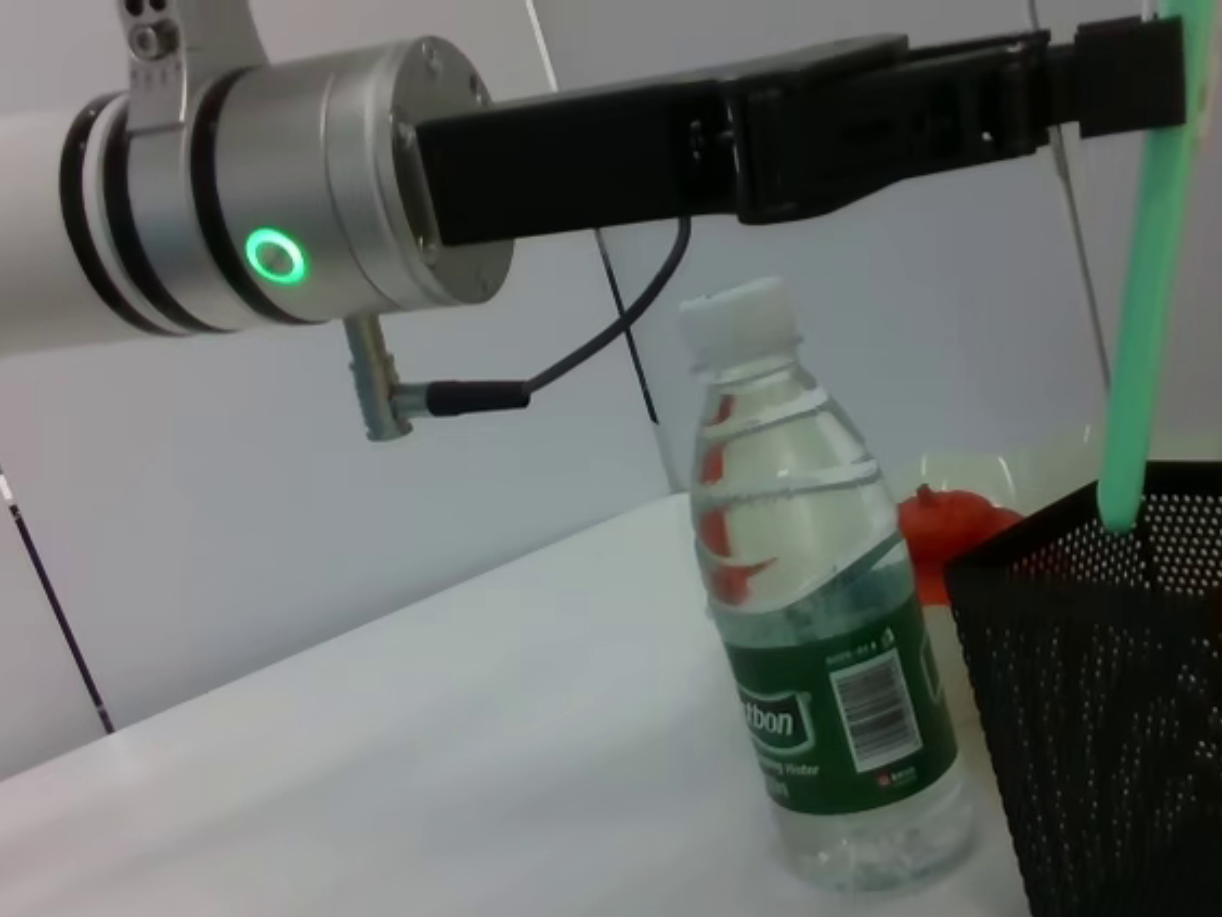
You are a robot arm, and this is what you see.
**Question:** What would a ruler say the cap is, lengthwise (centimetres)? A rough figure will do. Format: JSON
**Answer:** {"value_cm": 3}

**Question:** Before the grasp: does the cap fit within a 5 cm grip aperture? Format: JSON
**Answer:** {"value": true}

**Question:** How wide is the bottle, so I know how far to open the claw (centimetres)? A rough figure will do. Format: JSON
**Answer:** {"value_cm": 6}

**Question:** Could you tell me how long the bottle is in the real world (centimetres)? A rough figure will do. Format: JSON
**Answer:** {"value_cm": 18}

